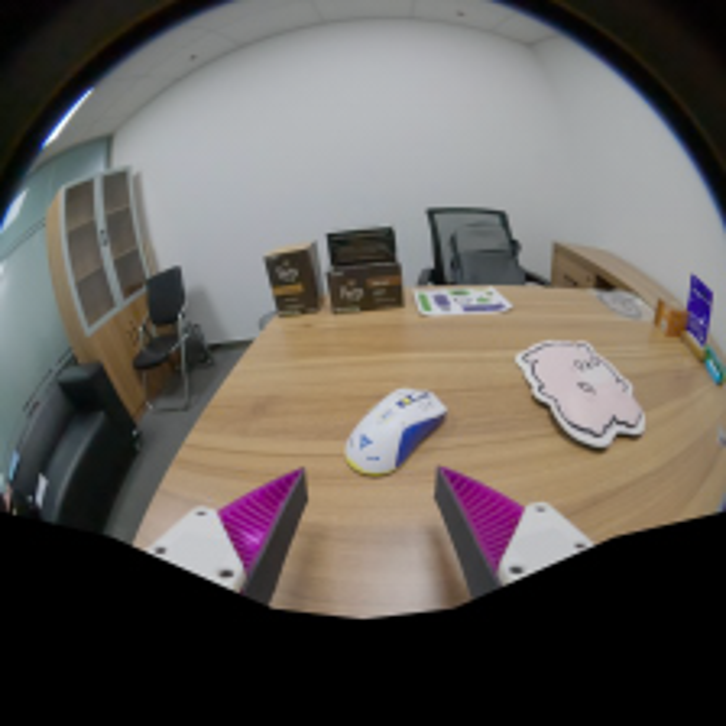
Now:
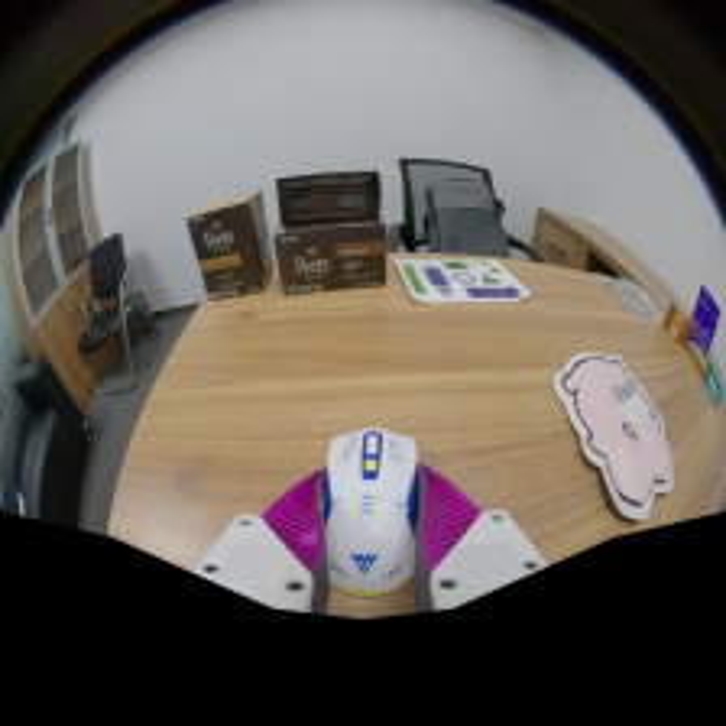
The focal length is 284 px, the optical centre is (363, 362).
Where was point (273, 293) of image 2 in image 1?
[325, 312]
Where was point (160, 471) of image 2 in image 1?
[240, 405]
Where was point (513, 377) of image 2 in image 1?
[484, 354]
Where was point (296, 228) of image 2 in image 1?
[341, 267]
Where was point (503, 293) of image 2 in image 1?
[491, 307]
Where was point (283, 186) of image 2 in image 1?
[331, 239]
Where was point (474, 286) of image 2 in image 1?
[469, 304]
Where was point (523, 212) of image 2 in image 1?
[545, 249]
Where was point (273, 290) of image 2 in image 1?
[325, 310]
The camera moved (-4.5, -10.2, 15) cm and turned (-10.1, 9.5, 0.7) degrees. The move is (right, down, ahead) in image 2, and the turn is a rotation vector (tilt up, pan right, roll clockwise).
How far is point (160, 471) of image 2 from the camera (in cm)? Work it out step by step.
Same point in image 1: (240, 405)
Lens distortion: too large to triangulate
Estimated depth ~ 19.9 cm
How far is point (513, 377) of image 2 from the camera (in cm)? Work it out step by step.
Same point in image 1: (484, 354)
Lens distortion: too large to triangulate
Estimated depth ~ 27.1 cm
